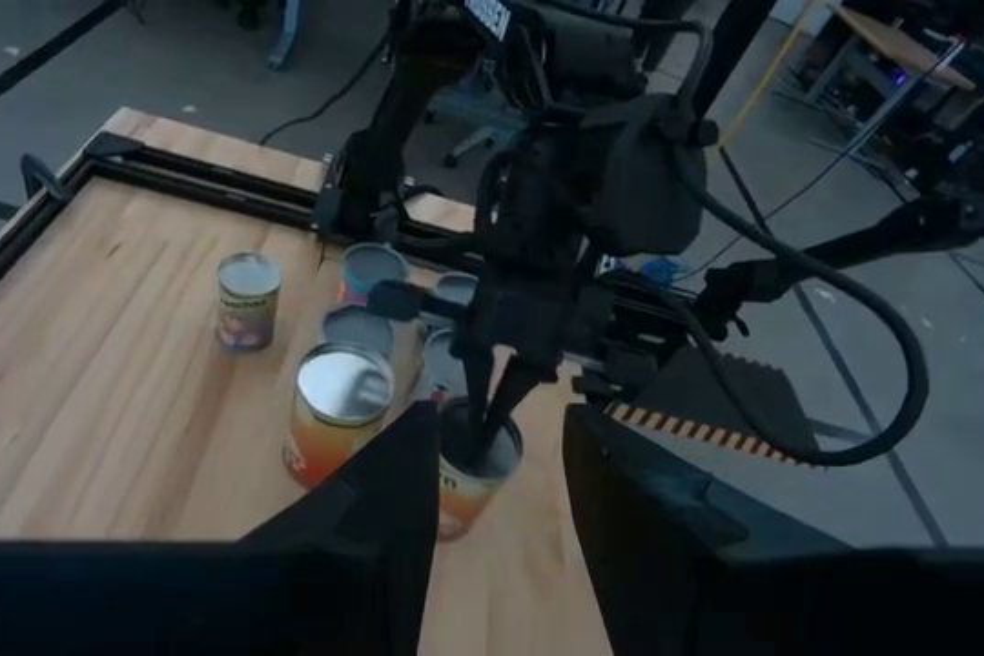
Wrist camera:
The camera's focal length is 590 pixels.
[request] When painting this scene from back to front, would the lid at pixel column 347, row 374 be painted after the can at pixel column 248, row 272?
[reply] yes
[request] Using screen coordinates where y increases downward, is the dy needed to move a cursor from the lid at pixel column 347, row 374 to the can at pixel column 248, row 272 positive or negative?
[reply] negative
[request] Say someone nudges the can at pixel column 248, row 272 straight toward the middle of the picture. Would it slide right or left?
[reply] right
